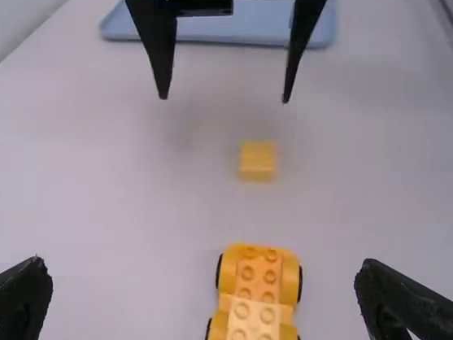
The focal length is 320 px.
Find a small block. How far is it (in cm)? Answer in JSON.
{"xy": [257, 161], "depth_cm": 30.3}
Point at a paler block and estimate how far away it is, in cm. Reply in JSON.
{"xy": [252, 324], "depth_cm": 19.5}
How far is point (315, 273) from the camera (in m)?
0.250
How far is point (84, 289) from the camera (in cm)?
25.9
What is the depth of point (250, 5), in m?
0.542
